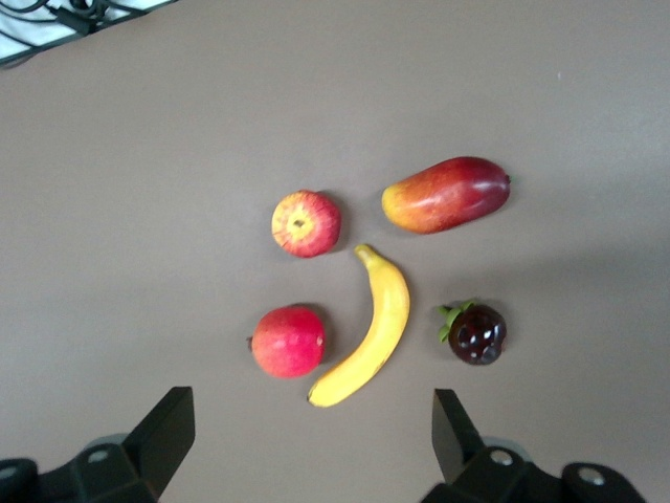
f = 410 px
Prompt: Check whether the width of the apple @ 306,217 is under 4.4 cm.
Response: Nope.

